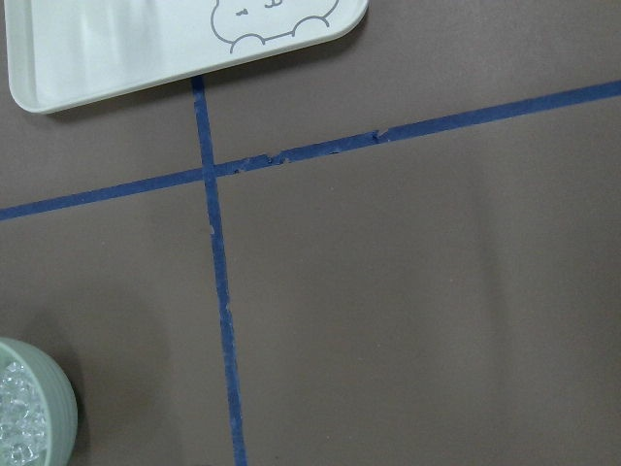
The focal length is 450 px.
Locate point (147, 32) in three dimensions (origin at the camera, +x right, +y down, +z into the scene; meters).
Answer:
(-0.134, -0.163, 0.366)

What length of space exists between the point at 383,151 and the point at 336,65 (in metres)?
0.075

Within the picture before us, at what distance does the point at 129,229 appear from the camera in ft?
1.181

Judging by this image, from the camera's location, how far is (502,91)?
0.303m

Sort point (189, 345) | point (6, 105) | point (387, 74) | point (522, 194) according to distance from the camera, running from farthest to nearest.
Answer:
point (6, 105) → point (189, 345) → point (387, 74) → point (522, 194)

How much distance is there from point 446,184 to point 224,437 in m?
0.242

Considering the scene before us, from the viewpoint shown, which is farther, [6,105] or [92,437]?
[6,105]

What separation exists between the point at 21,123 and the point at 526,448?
46.6cm

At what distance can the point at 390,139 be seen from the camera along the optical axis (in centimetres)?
31.7

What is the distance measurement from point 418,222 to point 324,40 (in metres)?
0.149

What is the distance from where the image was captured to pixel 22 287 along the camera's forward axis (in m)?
0.380

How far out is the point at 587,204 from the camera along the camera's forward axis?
28.6cm

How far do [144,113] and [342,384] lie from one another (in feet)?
0.859

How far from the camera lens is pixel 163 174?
35.6 centimetres

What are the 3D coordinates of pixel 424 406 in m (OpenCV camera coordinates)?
(0.076, 0.117, 0.300)

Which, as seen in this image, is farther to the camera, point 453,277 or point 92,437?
point 92,437

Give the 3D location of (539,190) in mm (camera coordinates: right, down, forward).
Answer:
(149, -27, 293)

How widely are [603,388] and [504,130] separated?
175 mm

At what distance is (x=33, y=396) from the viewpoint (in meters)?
0.351

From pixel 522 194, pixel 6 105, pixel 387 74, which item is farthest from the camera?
pixel 6 105

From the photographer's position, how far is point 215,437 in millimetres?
332

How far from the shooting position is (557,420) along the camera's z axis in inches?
11.10

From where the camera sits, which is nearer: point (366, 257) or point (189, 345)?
point (366, 257)
